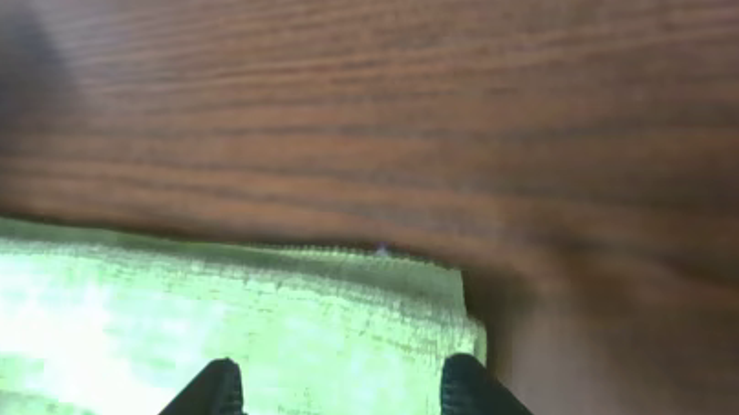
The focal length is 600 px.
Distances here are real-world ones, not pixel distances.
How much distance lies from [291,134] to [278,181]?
0.019m

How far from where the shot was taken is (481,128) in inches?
7.90

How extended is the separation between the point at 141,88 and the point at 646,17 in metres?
0.207

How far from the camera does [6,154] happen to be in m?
0.290

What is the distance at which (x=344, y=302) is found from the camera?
17.7 cm

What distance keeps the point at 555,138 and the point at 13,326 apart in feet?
0.705

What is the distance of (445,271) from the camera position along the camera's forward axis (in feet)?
0.621

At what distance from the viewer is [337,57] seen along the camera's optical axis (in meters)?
0.230

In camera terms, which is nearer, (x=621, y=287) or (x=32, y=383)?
(x=621, y=287)

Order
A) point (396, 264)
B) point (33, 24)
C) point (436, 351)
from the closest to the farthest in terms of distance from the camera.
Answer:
point (436, 351), point (396, 264), point (33, 24)

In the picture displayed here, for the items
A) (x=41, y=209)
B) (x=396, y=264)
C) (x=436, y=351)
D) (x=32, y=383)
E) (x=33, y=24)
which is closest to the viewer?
(x=436, y=351)

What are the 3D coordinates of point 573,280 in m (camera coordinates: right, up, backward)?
(0.059, -0.021, -0.178)

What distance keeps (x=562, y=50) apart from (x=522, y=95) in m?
0.020

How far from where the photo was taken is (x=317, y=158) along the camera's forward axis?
22.1cm

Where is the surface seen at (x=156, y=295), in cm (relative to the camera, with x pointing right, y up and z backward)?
(-7.4, -3.0, -20.2)

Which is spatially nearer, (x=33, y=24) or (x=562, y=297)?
(x=562, y=297)

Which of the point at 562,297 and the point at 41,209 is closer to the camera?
the point at 562,297

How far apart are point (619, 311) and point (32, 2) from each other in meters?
0.330

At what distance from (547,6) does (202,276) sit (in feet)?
0.487

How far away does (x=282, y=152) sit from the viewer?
8.96 inches

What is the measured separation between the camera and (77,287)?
215 mm

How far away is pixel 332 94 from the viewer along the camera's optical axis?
0.741ft

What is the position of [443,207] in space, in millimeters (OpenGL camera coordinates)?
(24, 0, -198)
